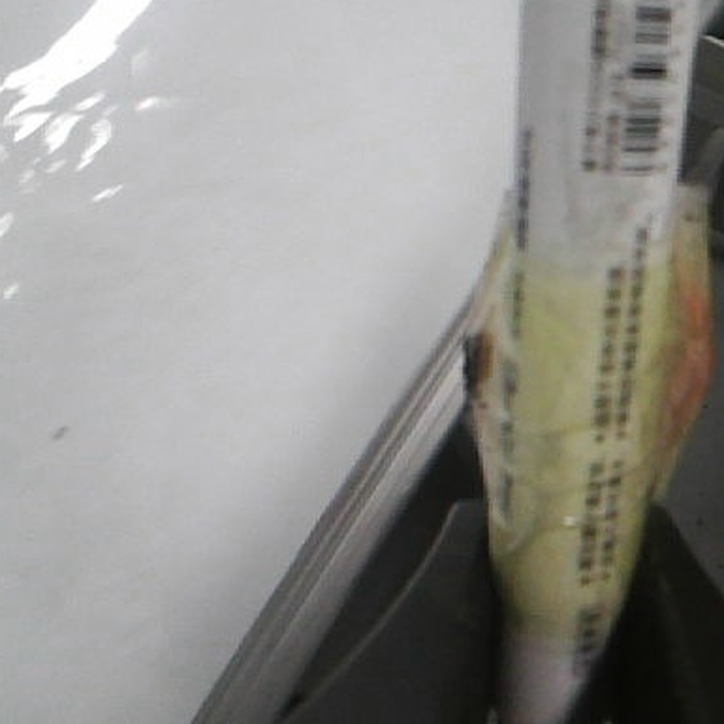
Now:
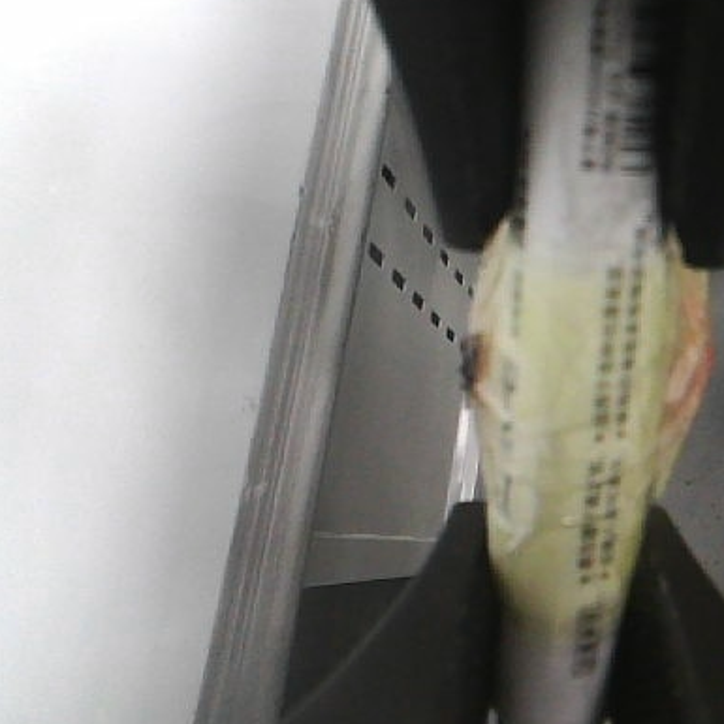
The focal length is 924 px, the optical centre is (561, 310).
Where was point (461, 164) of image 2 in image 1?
moved
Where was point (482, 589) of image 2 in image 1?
on the gripper
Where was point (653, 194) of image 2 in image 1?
moved
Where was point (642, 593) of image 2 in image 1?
on the gripper
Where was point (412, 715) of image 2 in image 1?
on the gripper
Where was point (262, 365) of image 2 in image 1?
hidden
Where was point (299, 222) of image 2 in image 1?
hidden
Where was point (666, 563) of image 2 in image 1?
on the gripper
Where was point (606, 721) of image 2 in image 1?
on the gripper
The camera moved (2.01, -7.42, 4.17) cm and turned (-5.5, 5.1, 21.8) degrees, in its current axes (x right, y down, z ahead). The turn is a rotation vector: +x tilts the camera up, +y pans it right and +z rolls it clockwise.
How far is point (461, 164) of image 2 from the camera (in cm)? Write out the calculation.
Same point in image 1: it moved, so can't triangulate
Depth ≈ 7.5 cm
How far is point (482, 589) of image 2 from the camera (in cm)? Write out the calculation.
Same point in image 1: it moves with the camera, so can't triangulate
Depth ≈ 9.0 cm
